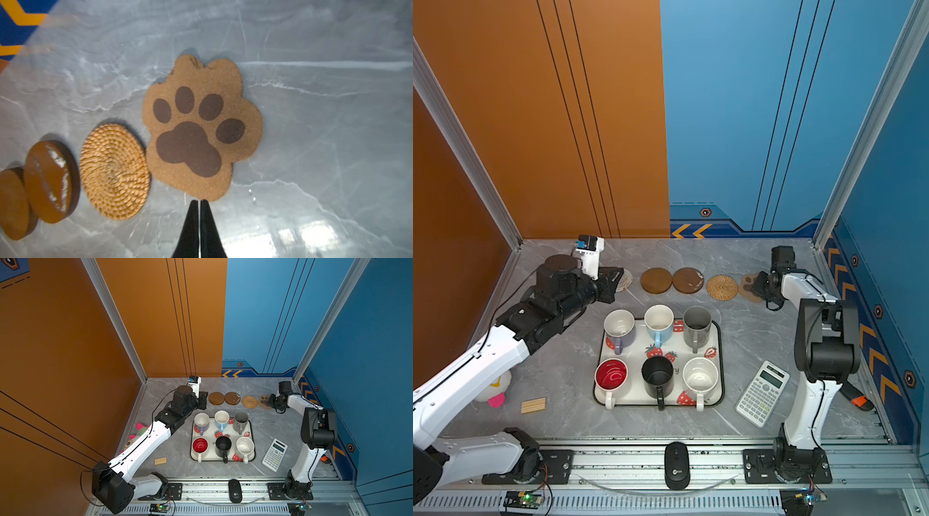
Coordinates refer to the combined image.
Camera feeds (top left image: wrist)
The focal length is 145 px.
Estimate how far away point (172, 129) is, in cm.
14.3
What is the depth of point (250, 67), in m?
0.124
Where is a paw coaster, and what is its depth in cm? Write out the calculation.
Position in the image: (201, 134)
Edge pixels: (169, 185), (230, 61)
Span in pixels = sqrt((230 - 169)^2 + (185 - 61)^2) = 138 px
Physical span: about 12.4 cm
Distance = focal length * physical span / span in pixels = 145 * 12.4 / 138 = 13.0 cm
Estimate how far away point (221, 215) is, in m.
0.136
